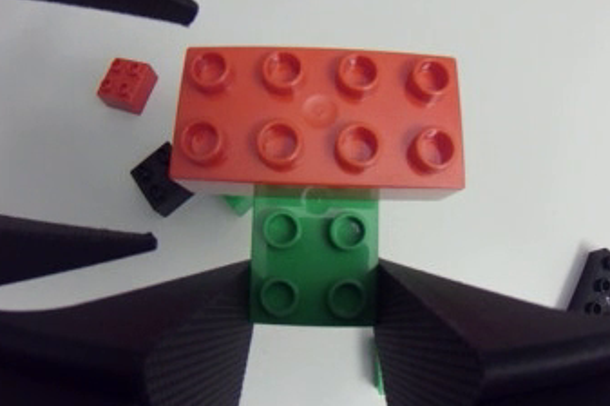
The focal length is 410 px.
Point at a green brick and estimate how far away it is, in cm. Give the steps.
Location: (317, 223)
Opposite edges: (251, 255), (376, 258)
Apparent size = √((376 − 251)² + (258 − 255)²) = 125 px
Actual size ≈ 3.0 cm
Depth = focal length × actual size ÷ apparent size = 410 × 3.0 ÷ 125 = 9.8 cm
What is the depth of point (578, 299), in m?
0.21
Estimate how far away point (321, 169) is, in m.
0.08
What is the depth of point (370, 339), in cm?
21.5
